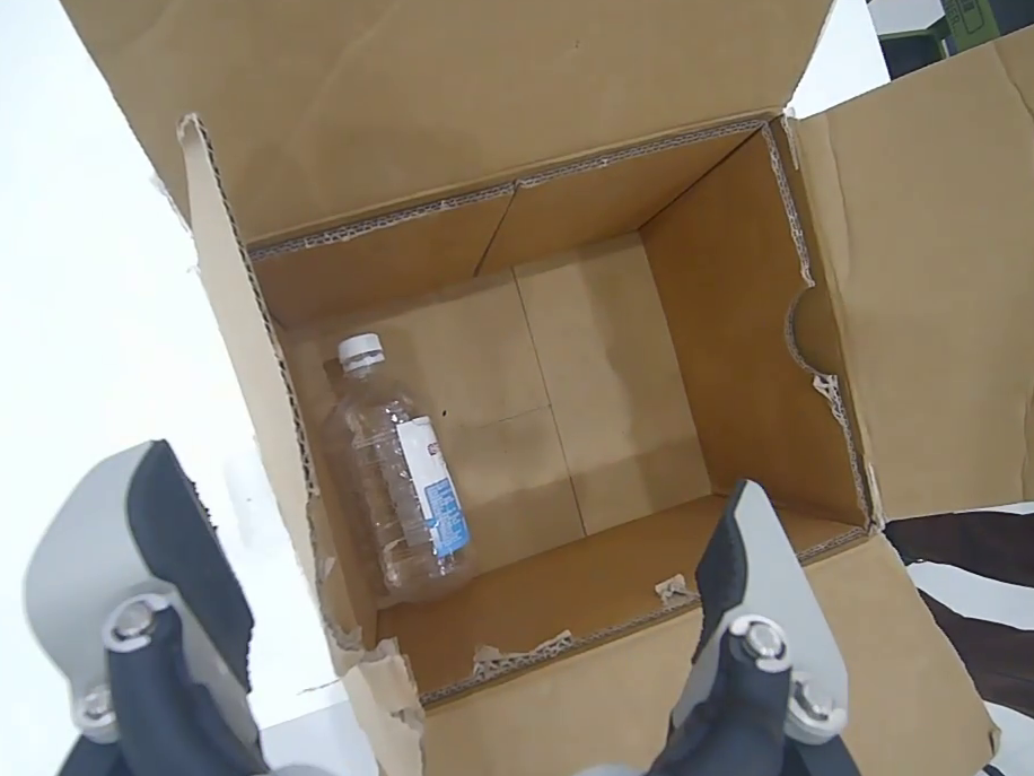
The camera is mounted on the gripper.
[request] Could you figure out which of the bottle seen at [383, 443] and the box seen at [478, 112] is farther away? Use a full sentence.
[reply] Of the bottle seen at [383, 443] and the box seen at [478, 112], the one farther from the camera is the bottle.
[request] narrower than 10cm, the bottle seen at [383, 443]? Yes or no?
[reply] yes
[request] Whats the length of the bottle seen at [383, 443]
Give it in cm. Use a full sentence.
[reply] Based on the photo, the length of the bottle seen at [383, 443] is estimated at 18.7cm.
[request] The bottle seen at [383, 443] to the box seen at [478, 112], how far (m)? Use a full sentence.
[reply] The bottle seen at [383, 443] and the box seen at [478, 112] are 0.195m apart.
